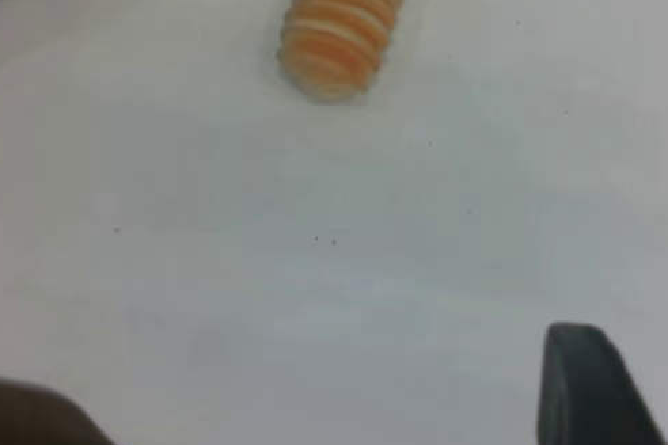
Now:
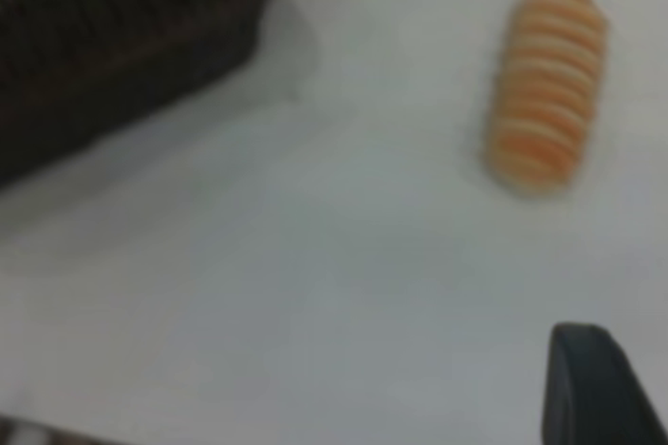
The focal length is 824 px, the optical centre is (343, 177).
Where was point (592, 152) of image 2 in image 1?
[391, 62]
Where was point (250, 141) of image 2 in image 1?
[24, 23]
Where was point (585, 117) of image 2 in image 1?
[387, 23]
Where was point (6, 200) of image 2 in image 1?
out of view
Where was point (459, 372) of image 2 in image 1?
[243, 277]
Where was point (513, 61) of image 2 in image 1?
out of view
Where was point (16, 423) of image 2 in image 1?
out of view
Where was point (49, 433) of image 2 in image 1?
out of view
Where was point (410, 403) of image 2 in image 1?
[190, 308]
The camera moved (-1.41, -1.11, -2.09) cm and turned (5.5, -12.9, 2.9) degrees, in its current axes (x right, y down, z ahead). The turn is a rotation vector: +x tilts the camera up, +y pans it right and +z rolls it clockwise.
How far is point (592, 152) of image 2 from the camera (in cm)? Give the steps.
In image 1: (391, 62)
Lens distortion: small
Without the rotation = (391, 62) rotated by (-5.5, 12.9, -2.9) degrees = (577, 132)
Shift in y = 132 - 152 = -20 px
Pixels from centre = 132 - 177 = -45 px
Depth = (focal length × move down - pixels from centre × move ahead) / shift = (824 × (-1.11) - (-45) × (-2.09)) / (-20) = (-914.64 - 94.05) / (-20) = -1008.69 / (-20) = 50.4 cm
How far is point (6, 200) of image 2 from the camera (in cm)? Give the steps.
In image 1: out of view, so can't triangulate
Estimated depth ≈ 54.7 cm
